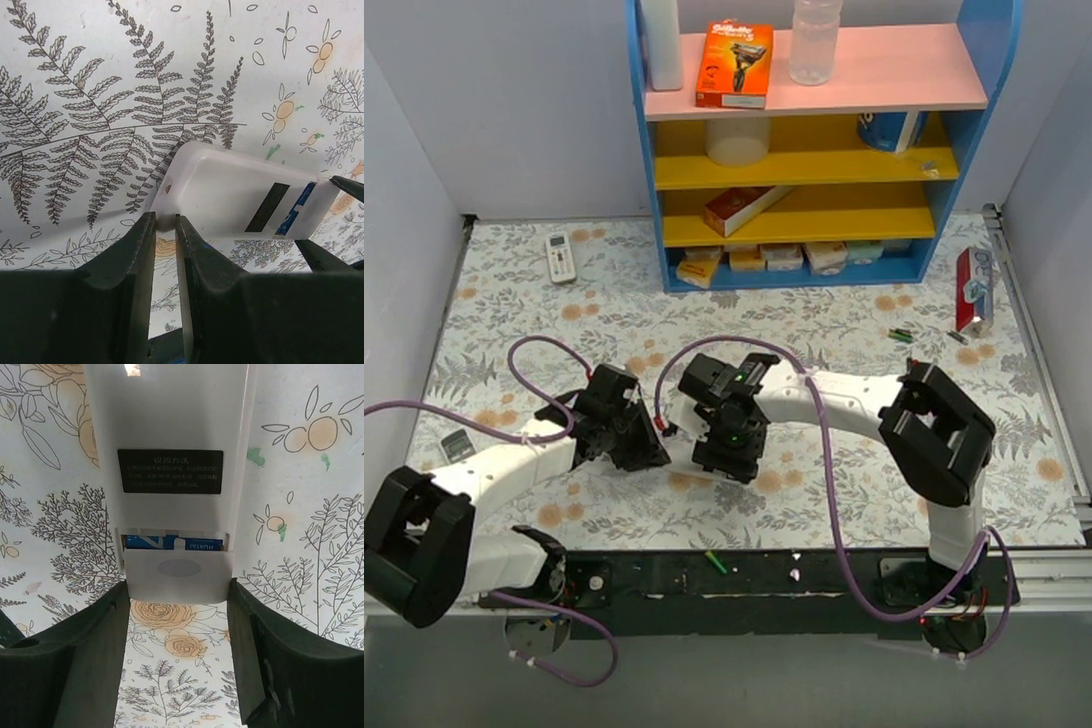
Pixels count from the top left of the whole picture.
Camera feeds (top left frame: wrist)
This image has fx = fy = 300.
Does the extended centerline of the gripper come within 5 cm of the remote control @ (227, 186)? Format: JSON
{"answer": true}

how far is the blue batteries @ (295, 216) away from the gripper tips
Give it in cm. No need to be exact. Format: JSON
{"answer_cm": 10}

